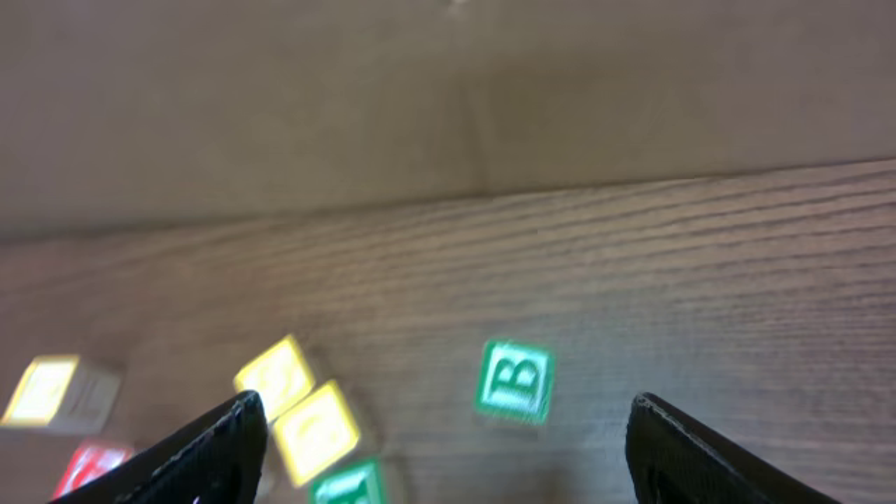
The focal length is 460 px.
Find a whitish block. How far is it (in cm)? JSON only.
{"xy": [277, 375], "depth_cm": 20.6}
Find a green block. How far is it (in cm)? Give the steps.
Location: (518, 364)
Edge pixels: (509, 419), (523, 344)
Span in the image = sqrt((523 - 509)**2 + (419 - 344)**2) = 76 px
Physical span ~ 3.0 cm
Depth = focal length * physical span / span in the image = 460 * 3.0 / 76 = 18.2 cm
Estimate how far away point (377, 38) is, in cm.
17.9
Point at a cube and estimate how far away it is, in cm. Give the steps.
Location: (66, 391)
Edge pixels: (56, 431), (66, 356)
Span in the image = sqrt((66 - 56)**2 + (431 - 356)**2) = 76 px
Physical span ~ 3.6 cm
Depth = focal length * physical span / span in the image = 460 * 3.6 / 76 = 21.8 cm
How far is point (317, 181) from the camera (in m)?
0.262
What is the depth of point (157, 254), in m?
0.298
